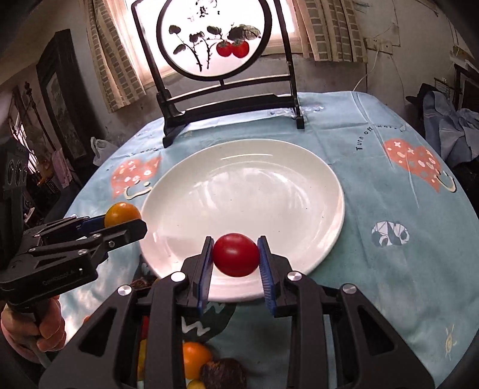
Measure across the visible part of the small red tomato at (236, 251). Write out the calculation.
True size ≈ 2.7 cm
Endpoints: (236, 232), (236, 277)
Apparent size = 277 - 232 = 45 px
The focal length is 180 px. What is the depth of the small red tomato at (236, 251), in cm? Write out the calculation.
Distance from the camera = focal length * true size / apparent size = 180 * 2.7 / 45 = 10.8 cm
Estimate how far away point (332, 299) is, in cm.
6.1
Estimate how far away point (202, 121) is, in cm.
52.0
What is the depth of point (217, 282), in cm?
16.7
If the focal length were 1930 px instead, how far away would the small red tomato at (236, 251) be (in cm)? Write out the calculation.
Distance from the camera = focal length * true size / apparent size = 1930 * 2.7 / 45 = 115.8 cm
